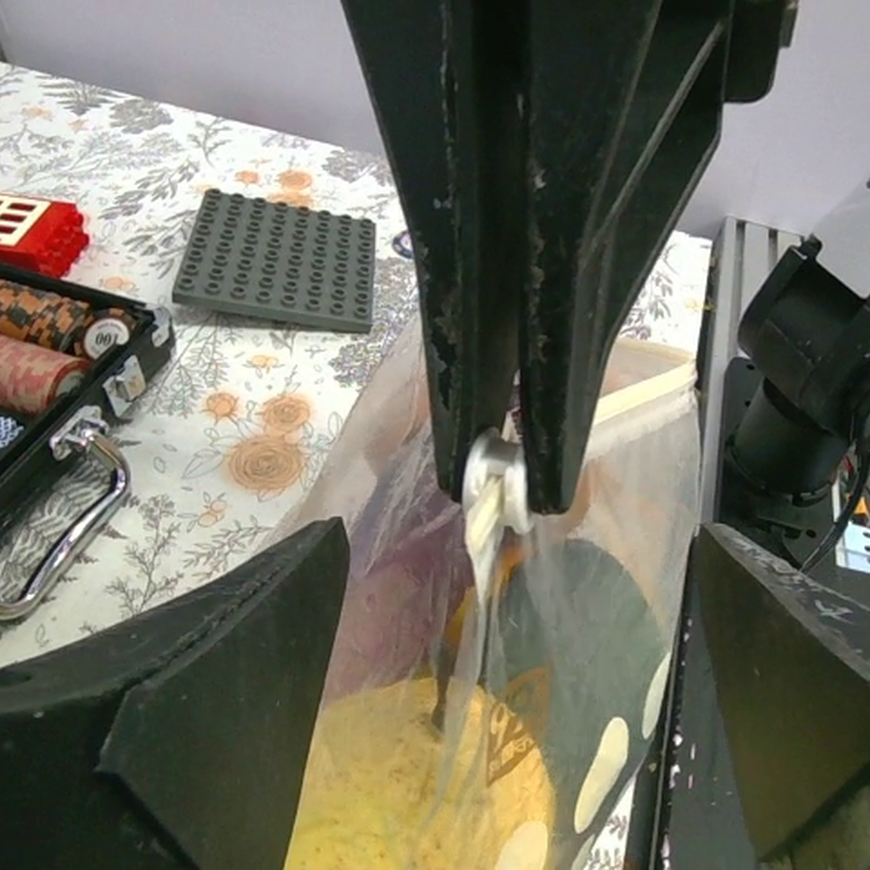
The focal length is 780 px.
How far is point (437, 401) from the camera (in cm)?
11.3
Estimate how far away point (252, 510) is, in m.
0.421
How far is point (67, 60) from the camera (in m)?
0.747
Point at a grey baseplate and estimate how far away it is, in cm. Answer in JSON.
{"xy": [278, 258], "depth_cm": 54.6}
